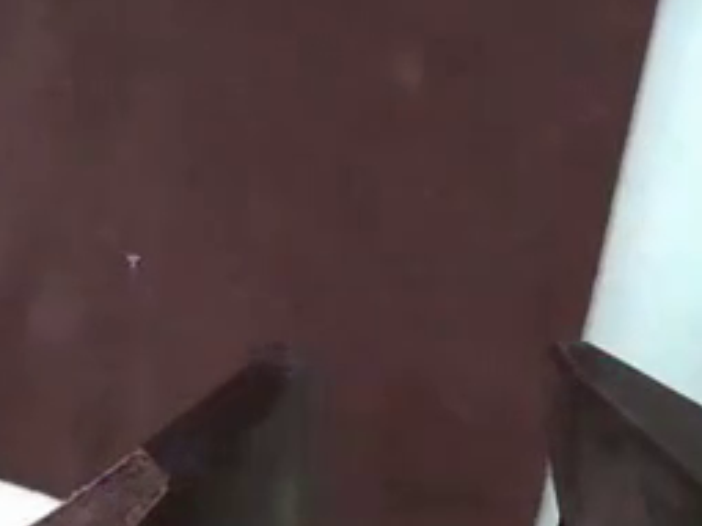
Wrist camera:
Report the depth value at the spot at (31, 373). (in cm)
~15.9 centimetres
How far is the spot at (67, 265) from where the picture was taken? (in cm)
~16.1 centimetres
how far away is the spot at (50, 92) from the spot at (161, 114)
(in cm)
~2.3 centimetres
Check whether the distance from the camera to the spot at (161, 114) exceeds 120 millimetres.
Yes
